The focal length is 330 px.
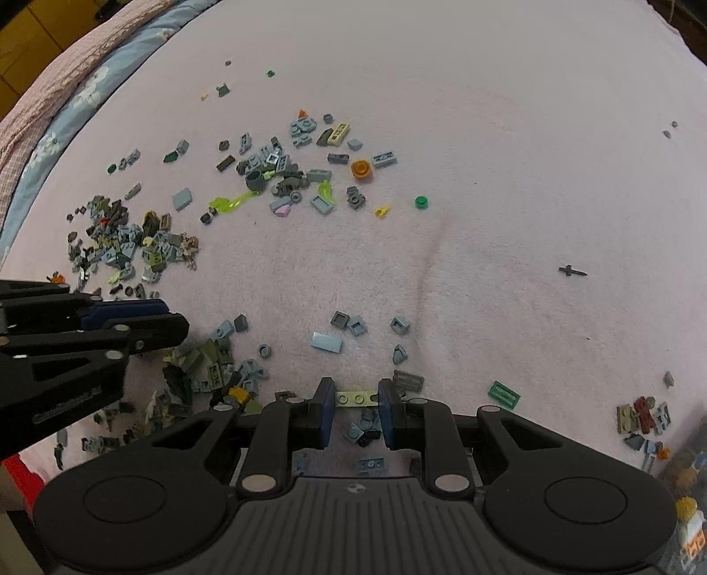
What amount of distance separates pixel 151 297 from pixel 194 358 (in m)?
0.067

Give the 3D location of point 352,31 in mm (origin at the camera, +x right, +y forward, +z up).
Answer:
(-9, 292, 336)

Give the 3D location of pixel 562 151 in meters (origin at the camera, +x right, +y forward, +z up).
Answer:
(0.156, 0.198, 0.122)

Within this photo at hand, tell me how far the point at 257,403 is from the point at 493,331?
135 mm

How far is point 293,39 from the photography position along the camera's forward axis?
307mm

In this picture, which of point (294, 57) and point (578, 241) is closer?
point (578, 241)

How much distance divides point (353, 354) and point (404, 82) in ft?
0.785

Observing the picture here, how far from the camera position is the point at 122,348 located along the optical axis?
11.8 cm

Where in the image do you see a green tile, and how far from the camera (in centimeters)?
(504,394), 15.6 centimeters

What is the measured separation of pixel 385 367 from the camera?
17.2cm

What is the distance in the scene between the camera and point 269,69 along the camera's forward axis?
0.935ft

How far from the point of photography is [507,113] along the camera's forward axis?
0.706 ft

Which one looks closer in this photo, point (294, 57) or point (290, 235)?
point (290, 235)

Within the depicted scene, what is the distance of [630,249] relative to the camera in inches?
6.60

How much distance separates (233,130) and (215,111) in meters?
0.056

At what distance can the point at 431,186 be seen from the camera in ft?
0.662

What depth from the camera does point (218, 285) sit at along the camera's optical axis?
205 millimetres

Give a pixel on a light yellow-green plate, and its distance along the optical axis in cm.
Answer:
(354,399), 16.7 cm

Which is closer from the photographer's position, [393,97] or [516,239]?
[516,239]

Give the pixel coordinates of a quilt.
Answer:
(66,102)
